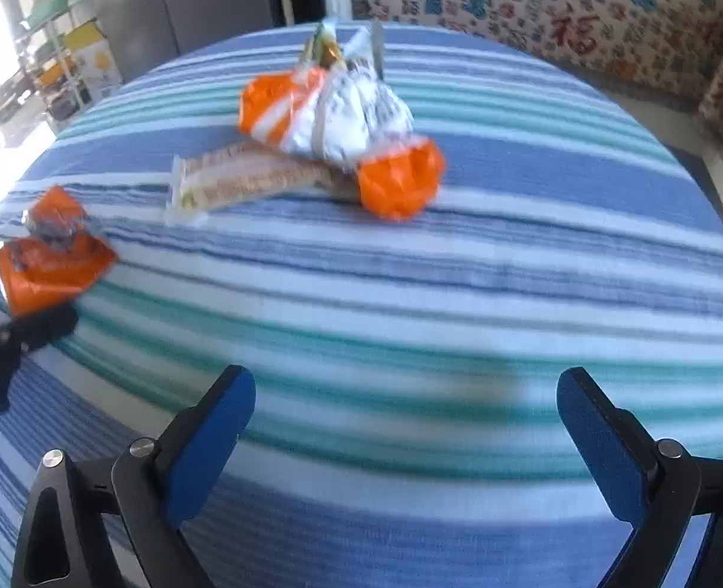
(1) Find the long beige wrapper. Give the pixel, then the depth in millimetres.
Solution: (247,180), 169 mm
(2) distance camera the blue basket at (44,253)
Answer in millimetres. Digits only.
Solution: no blue basket in this image
